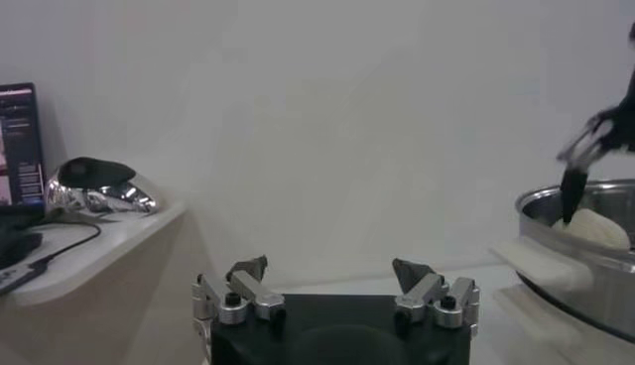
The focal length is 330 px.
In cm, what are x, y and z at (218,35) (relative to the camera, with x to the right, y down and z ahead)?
(-18.4, -27.2, 59.5)

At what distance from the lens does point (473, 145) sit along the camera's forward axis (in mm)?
635

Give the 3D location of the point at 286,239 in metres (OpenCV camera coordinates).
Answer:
(-0.068, 0.115, 0.676)

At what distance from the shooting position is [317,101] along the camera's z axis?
2.033 ft

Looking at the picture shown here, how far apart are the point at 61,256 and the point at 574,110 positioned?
2.855 feet

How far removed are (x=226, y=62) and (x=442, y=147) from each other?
44.1cm

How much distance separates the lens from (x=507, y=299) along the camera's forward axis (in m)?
0.355

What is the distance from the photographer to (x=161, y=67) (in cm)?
60.7

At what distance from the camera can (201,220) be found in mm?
668

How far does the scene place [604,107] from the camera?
61.4cm

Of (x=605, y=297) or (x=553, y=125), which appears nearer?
(x=605, y=297)

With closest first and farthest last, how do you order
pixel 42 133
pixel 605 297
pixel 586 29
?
pixel 605 297 < pixel 586 29 < pixel 42 133

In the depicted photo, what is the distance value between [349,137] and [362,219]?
6.65 inches

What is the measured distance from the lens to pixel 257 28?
0.594m

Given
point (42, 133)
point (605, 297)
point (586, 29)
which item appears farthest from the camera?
point (42, 133)

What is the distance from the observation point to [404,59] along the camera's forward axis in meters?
0.605

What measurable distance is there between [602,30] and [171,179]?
853mm

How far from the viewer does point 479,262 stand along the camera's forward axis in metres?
0.683

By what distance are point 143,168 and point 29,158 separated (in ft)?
0.640

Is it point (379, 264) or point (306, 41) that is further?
point (379, 264)

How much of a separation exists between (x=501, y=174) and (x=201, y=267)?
2.111ft

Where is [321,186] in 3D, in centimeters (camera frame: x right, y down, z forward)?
(0.6, 0.6, 65.3)

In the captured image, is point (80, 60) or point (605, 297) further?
point (80, 60)
